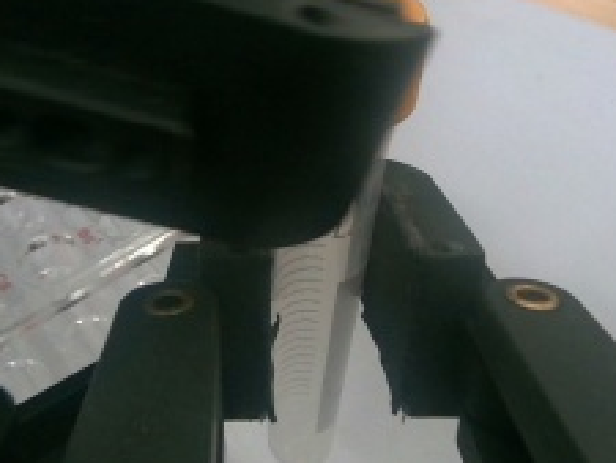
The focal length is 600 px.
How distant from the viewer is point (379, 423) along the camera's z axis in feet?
0.65

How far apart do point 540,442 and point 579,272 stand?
19.9cm

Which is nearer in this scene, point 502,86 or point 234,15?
point 234,15

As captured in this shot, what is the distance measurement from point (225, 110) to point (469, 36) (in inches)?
13.54

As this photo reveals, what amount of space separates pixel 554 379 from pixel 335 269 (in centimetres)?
3.6

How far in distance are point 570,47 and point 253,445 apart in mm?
287

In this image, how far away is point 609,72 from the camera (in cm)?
32.9

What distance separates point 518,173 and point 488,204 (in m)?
0.03

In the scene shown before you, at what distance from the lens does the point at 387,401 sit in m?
0.20

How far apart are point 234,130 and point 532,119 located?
11.29 inches

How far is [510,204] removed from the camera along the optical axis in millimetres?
264

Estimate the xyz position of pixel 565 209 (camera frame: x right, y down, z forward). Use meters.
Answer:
(0.110, -0.010, 0.262)

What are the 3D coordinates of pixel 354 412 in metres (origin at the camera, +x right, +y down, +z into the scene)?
(0.015, 0.060, 0.201)

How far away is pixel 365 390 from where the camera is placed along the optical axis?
20.7 centimetres

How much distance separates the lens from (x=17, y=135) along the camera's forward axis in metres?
0.04

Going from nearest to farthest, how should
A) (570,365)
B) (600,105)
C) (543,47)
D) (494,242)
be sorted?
(570,365) → (494,242) → (600,105) → (543,47)

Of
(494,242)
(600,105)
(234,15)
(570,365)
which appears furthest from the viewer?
(600,105)

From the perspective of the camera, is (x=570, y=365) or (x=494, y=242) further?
(x=494, y=242)

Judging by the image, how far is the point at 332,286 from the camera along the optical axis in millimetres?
90

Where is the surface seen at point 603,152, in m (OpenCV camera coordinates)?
(0.138, -0.037, 0.286)

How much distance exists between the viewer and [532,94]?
12.49 inches

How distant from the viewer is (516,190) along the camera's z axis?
0.27 meters

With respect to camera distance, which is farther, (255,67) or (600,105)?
(600,105)
